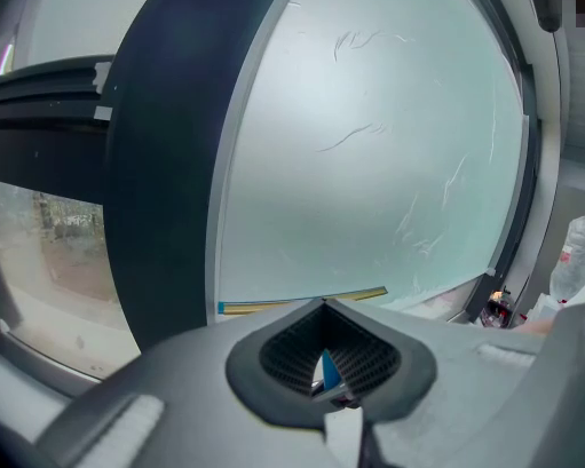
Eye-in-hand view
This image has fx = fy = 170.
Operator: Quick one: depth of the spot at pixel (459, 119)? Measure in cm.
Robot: Roughly 25.3 centimetres
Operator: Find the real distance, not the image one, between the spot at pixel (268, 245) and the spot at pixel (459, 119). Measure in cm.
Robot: Roughly 53.6 centimetres
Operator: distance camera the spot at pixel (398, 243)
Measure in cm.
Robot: Roughly 33.3 centimetres
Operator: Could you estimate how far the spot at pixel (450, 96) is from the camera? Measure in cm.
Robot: Roughly 22.2 centimetres
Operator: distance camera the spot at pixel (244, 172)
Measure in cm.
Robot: Roughly 20.6 centimetres
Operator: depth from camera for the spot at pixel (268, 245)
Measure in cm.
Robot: Roughly 25.3 centimetres
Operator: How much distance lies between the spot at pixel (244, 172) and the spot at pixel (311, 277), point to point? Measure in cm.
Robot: Roughly 20.0 centimetres
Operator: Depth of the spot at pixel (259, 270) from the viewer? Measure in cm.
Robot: Roughly 26.6 centimetres
